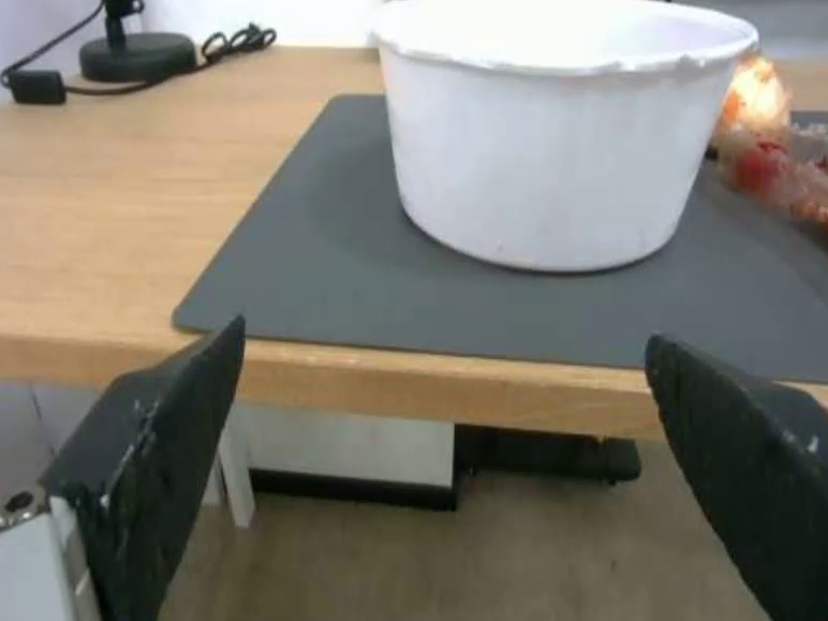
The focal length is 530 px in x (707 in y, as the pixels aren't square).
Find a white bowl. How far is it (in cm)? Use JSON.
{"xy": [555, 114], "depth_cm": 25.4}
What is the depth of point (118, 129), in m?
0.518
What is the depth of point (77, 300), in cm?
30.4
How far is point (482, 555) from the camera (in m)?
1.124
